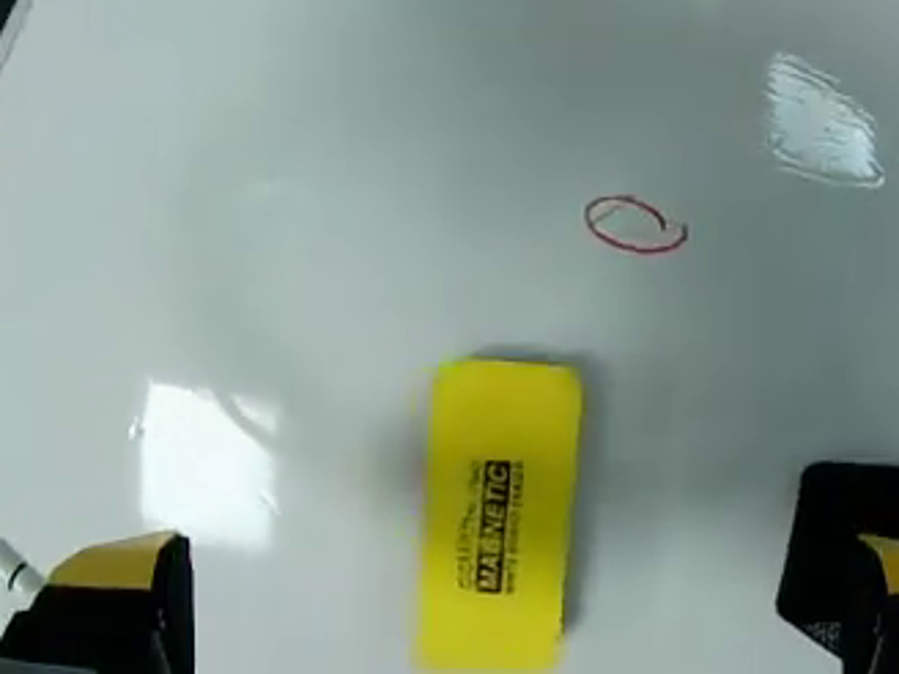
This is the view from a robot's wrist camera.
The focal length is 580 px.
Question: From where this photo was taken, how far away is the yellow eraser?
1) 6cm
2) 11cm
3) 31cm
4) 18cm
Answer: 4

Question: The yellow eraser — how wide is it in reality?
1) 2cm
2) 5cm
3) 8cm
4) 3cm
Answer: 2

